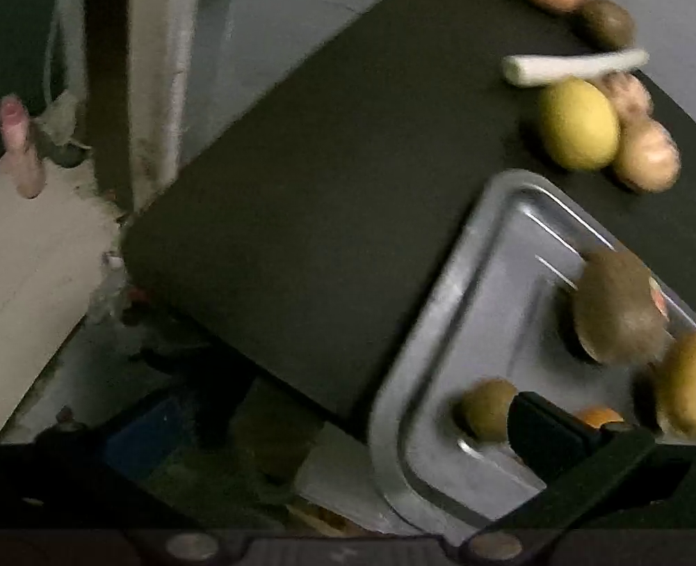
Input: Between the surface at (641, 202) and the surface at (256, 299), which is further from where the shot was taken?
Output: the surface at (641, 202)
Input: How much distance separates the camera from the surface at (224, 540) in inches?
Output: approx. 2.4 inches
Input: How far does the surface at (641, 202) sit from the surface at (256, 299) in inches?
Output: approx. 11.5 inches
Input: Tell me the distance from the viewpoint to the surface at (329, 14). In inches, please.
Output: approx. 24.0 inches
